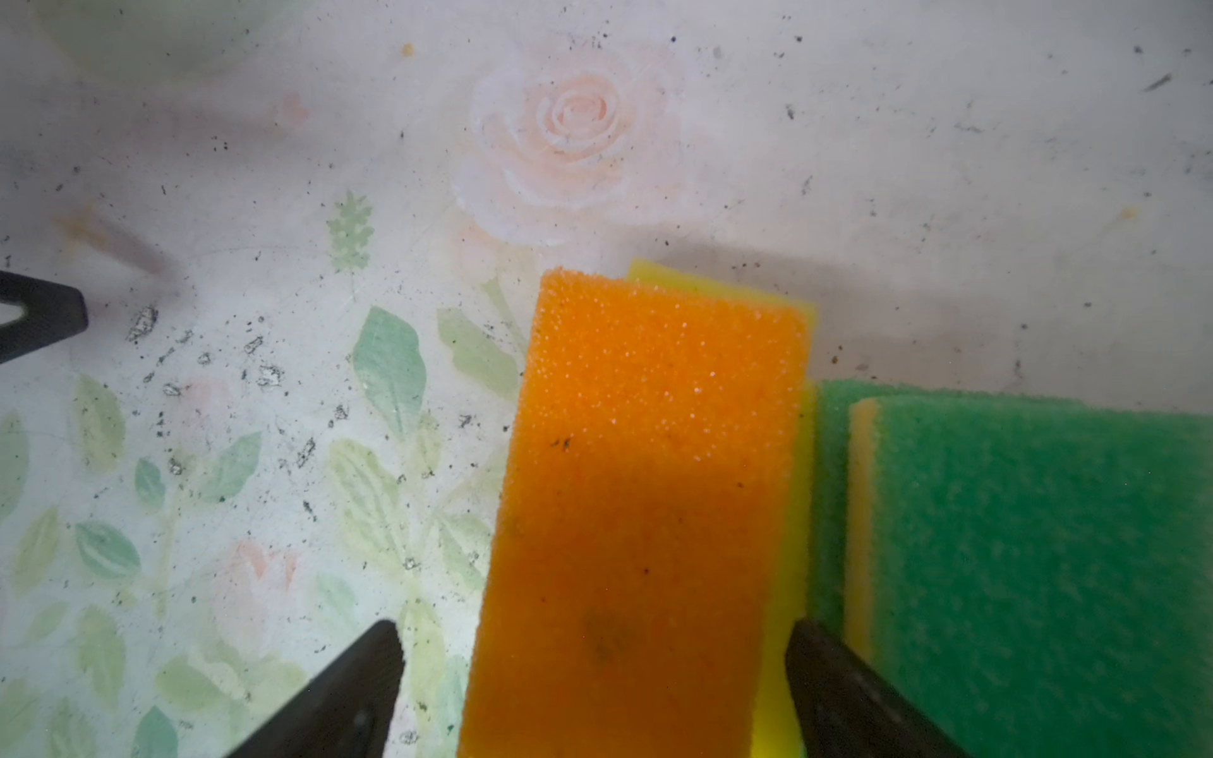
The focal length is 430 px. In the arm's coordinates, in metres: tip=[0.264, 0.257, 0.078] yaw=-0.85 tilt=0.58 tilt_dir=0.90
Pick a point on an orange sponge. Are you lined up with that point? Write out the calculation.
Orange sponge: at (657, 492)
Where the gripper would land: (599, 634)
Offset right in the picture ~ 0.013 m
Offset up in the picture ~ 0.030 m
Picture right, in the arm's axes = (cos(yaw), sin(yaw)) = (cos(-0.85), sin(-0.85)) = (0.660, -0.751)
Picture up, in the arm's axes = (-sin(yaw), cos(yaw)) = (0.751, 0.660)
Move = offset right * picture right + offset up * picture up = 0.013 * (0.660, -0.751) + 0.030 * (0.751, 0.660) = (0.031, 0.010) m
Target = tip + move = (0.264, 0.257) + (0.031, 0.010) = (0.295, 0.267) m
Length of the move = sqrt(0.031**2 + 0.010**2) = 0.033 m
Lined up (within 0.02 m)? 0.033 >= 0.02, so no
